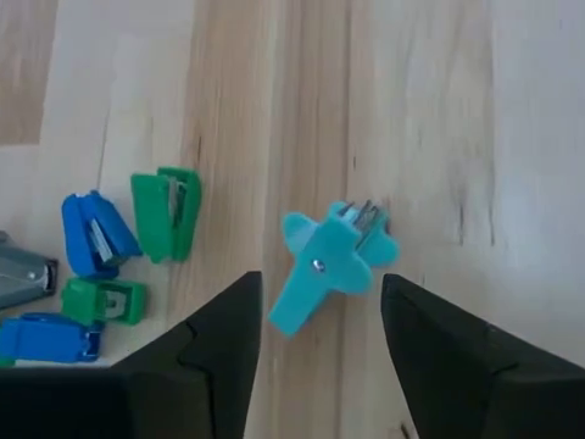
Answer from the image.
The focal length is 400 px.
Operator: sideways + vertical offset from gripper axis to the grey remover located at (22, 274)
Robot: Left: 135 mm and down: 34 mm
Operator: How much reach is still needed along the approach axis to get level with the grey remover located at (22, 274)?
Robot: About 69 mm
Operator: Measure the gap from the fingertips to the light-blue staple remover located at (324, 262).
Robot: About 13 mm
